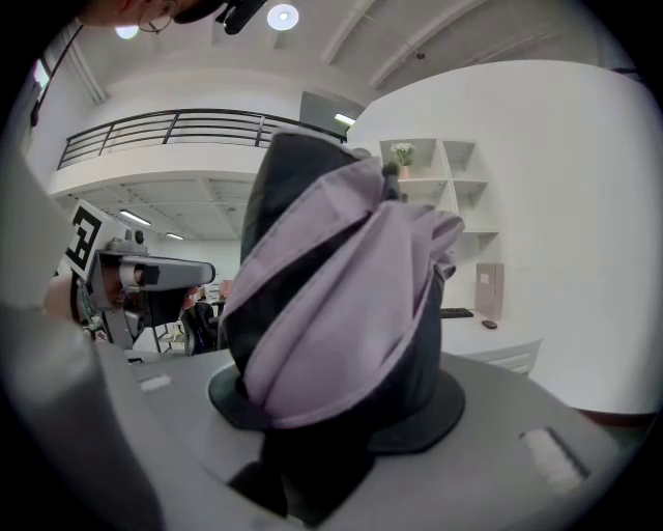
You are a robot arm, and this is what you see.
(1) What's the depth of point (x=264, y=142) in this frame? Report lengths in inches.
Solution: 80.4 in, roughly.
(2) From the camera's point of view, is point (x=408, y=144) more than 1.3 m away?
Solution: no
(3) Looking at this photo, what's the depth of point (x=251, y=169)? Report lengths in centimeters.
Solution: Roughly 179.2 cm.
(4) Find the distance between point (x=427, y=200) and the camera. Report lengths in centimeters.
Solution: Point (x=427, y=200) sits about 98.5 cm away.
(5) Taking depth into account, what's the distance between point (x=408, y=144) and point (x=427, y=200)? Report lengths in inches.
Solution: About 16.1 in, straight-line.
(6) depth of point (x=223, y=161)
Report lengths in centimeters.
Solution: About 159.9 cm.
